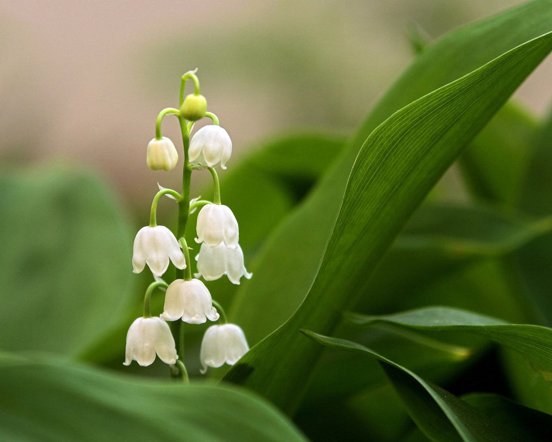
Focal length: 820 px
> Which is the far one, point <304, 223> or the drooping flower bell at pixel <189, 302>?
Point <304, 223>.
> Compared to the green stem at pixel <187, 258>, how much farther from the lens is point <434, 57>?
2.2 cm.
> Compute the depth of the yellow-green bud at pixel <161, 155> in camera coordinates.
12.0 cm.
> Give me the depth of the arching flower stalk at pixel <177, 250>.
12.0 cm.
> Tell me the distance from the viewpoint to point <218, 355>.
13.0 cm.
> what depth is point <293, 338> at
12.4 cm.
